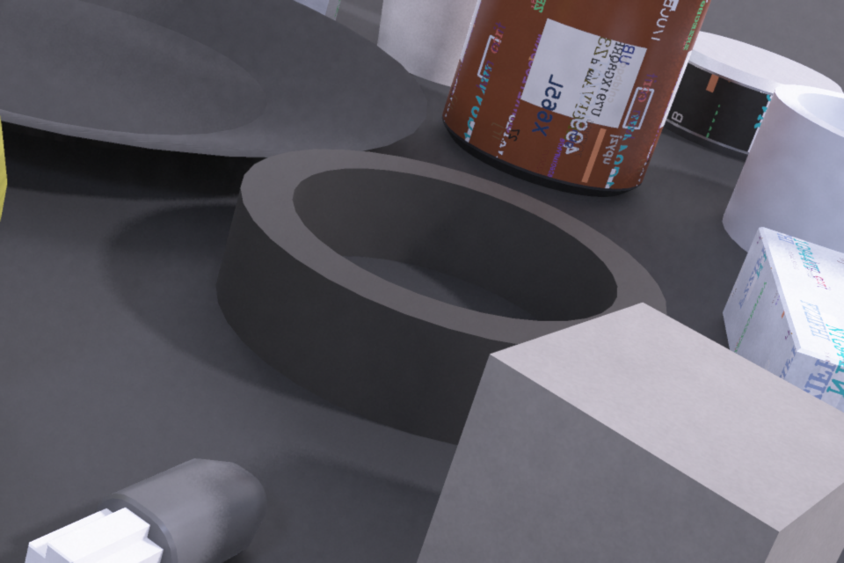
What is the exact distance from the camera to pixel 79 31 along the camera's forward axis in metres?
0.427

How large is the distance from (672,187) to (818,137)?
7.6 centimetres

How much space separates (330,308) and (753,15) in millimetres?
796

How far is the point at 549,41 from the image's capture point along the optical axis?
414 millimetres

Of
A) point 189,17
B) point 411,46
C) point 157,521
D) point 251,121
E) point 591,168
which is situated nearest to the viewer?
point 157,521

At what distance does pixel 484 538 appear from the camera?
194 millimetres

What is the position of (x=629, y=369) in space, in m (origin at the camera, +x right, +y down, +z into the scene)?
(0.031, 0.013, 0.199)

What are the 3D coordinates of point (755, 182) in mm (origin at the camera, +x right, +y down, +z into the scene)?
(110, -33, 435)

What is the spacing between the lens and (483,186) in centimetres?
33.6

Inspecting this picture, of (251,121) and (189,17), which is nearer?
(251,121)

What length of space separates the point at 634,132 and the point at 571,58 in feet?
0.115

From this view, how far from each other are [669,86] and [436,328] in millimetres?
210

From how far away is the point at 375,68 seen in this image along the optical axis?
1.456 ft

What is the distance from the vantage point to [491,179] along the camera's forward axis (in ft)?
1.396

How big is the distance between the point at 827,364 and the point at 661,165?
22.9 centimetres

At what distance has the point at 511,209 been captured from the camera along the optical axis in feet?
1.083

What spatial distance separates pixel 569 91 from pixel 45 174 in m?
0.172

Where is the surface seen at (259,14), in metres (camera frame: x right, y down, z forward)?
(-0.059, -0.097, 0.477)

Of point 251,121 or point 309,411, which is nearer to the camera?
point 309,411

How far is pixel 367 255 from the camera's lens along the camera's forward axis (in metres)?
0.335

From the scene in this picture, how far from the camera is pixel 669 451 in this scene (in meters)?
0.177

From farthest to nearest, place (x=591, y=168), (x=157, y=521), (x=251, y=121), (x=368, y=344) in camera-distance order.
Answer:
(x=591, y=168), (x=251, y=121), (x=368, y=344), (x=157, y=521)
